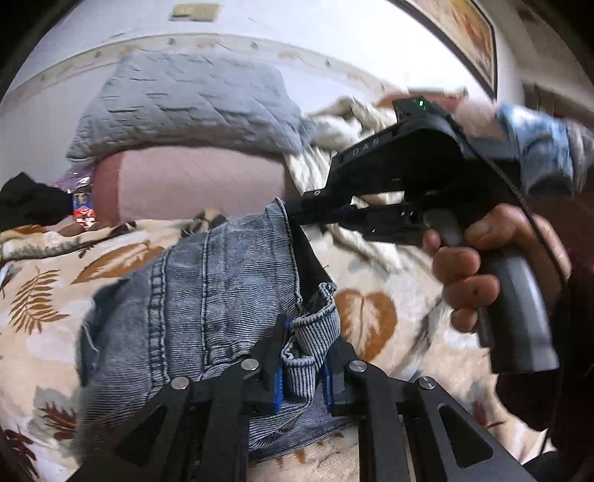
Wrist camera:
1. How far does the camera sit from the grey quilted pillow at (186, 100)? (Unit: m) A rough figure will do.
0.37 m
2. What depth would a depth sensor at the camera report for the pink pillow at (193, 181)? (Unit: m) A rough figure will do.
0.46 m
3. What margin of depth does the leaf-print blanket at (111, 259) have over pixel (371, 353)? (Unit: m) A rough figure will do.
0.04 m
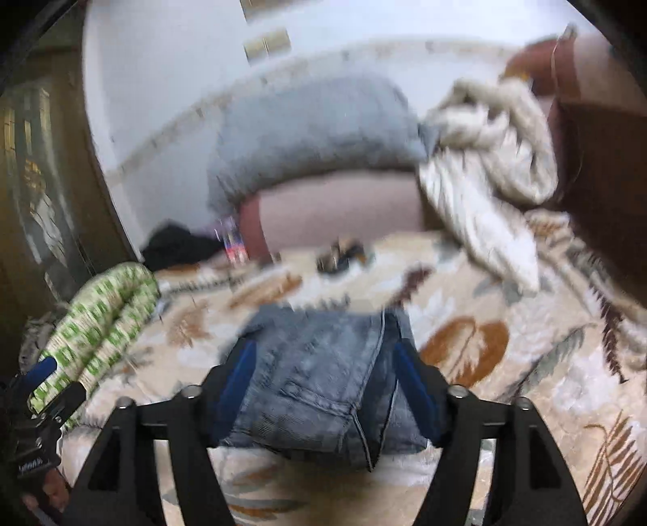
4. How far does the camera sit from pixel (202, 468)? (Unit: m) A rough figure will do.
0.04 m
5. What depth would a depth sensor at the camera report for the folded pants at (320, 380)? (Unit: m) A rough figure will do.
0.21 m
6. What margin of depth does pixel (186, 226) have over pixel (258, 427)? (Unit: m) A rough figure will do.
0.86 m
